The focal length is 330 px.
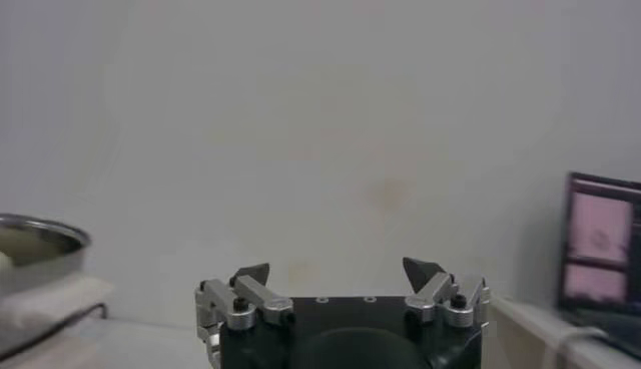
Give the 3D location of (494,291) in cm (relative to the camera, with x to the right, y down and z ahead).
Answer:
(35.7, 20.9, 68.3)

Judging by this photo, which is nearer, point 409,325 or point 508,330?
point 409,325

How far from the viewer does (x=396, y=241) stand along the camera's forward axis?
2.200 feet

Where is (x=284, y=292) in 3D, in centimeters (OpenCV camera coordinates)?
(-7.6, 20.2, 65.7)

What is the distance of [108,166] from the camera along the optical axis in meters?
0.636

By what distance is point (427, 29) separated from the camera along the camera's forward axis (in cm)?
67.2

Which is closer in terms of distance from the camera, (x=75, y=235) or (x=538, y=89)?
(x=75, y=235)

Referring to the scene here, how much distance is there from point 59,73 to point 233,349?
738mm

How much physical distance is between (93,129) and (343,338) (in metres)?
0.696

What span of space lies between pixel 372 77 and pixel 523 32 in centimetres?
33.8

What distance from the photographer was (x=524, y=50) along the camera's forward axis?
0.684 m

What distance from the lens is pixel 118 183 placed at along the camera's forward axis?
63.8cm

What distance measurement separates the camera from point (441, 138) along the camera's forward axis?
26.58 inches

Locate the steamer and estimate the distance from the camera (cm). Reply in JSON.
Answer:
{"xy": [35, 246], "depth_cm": 39.2}

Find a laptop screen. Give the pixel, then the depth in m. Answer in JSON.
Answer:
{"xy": [599, 241], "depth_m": 0.601}

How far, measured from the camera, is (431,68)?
67.2 centimetres

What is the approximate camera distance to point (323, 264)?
66.2 centimetres

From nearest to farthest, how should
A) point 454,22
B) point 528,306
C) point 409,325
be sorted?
point 409,325, point 528,306, point 454,22

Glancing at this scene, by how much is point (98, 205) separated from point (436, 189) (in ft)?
2.198
